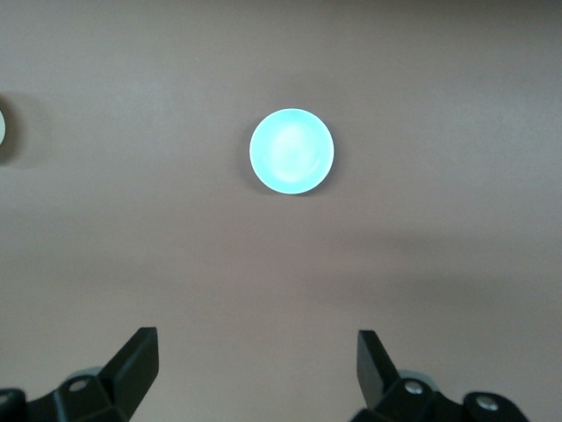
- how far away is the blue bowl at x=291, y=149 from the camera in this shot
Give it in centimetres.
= 52.2
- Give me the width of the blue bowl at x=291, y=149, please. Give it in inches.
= 5.0
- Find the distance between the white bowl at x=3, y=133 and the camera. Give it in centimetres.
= 52.6
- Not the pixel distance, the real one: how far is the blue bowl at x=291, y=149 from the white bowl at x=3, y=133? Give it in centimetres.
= 45.2
